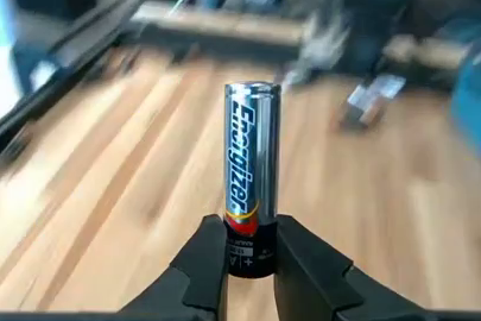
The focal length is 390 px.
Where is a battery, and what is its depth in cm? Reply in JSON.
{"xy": [252, 98], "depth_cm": 8.9}
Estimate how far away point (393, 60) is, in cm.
56.5
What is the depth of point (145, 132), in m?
0.430
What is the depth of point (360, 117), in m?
0.475
